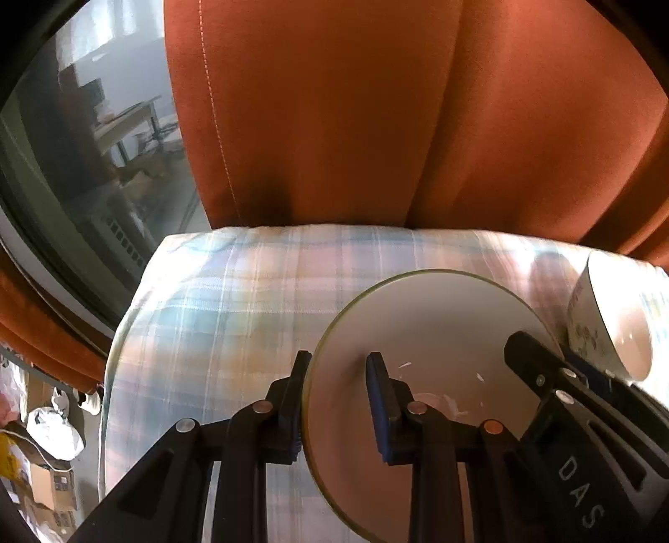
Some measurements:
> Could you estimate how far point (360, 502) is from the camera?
70 mm.
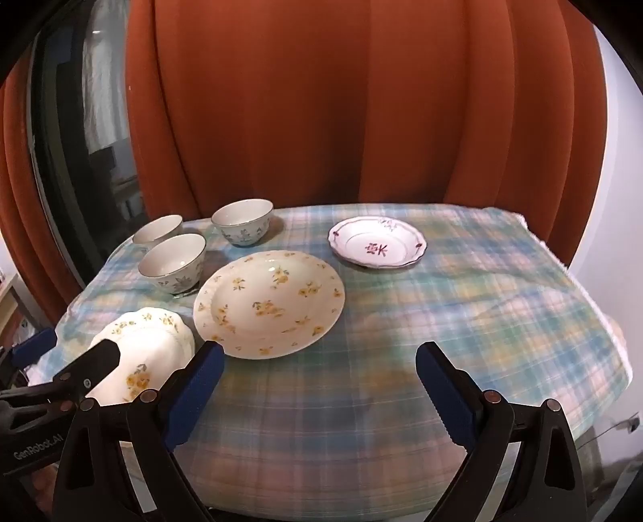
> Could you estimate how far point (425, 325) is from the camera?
314 mm.
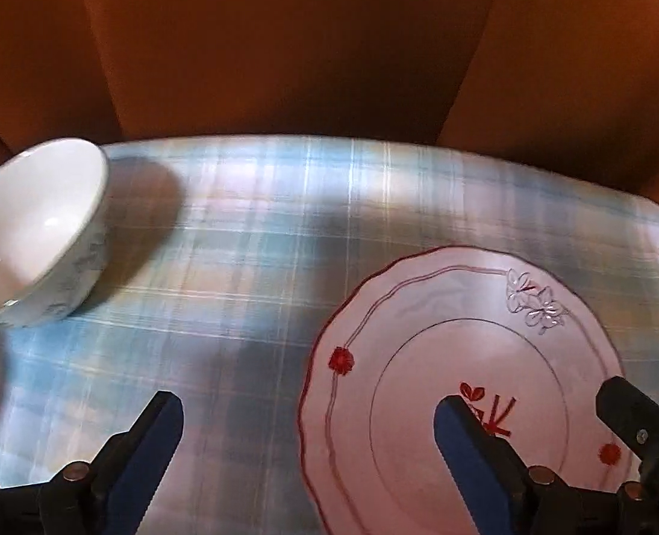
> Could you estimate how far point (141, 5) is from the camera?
190 mm.
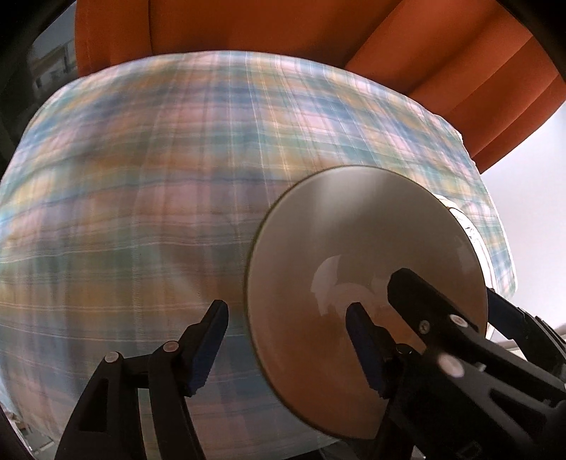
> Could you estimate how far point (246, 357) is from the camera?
146 mm.
